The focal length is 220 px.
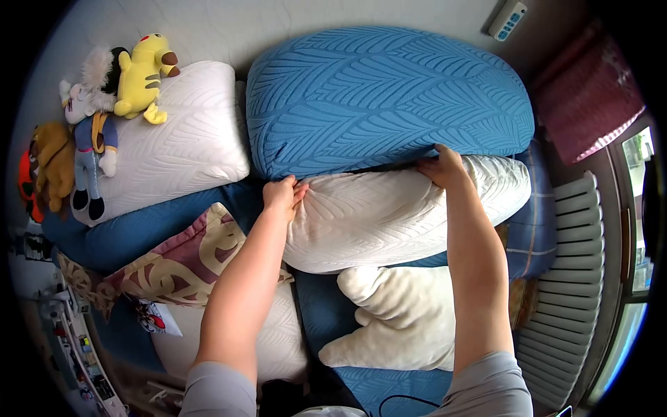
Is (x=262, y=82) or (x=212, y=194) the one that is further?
(x=212, y=194)

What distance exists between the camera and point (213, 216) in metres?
0.38

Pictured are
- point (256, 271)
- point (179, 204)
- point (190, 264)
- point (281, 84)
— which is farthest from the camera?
point (179, 204)

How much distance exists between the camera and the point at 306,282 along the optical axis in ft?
2.44

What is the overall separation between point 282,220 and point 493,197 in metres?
0.50

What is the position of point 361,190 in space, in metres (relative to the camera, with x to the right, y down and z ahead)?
(0.058, -0.037, 0.428)

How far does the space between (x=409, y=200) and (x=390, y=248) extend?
0.400 ft

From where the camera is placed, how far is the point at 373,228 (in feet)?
1.37

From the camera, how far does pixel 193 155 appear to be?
0.35 m

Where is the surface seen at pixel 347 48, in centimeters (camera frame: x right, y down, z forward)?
(2.8, -29.7, 31.5)

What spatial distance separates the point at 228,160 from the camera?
1.281ft

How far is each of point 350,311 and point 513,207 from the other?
0.61 metres

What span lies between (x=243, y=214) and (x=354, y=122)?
0.33 m

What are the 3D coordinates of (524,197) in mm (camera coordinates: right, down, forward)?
(578, -35, 452)

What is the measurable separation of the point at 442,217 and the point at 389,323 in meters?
0.38

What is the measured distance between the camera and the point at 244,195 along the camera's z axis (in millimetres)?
484

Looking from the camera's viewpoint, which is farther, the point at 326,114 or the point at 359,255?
the point at 359,255

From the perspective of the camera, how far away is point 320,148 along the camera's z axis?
0.40 metres

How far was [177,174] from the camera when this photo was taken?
0.37 metres

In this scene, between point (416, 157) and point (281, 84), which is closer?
point (281, 84)

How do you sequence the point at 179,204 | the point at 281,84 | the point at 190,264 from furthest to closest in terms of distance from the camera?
the point at 179,204 → the point at 190,264 → the point at 281,84

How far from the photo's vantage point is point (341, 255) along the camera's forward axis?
18.07 inches

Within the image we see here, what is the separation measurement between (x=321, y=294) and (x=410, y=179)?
1.628ft
